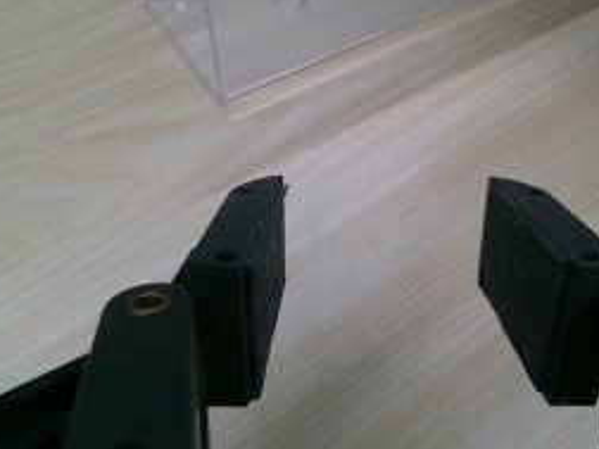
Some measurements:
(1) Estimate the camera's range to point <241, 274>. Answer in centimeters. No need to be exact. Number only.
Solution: 8
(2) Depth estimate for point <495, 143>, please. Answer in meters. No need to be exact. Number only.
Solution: 0.18
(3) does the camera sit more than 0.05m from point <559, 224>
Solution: Yes.
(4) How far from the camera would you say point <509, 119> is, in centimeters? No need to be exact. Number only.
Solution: 18
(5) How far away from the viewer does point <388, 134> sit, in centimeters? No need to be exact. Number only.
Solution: 18
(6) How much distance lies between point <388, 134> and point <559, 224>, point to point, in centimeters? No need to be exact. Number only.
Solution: 10
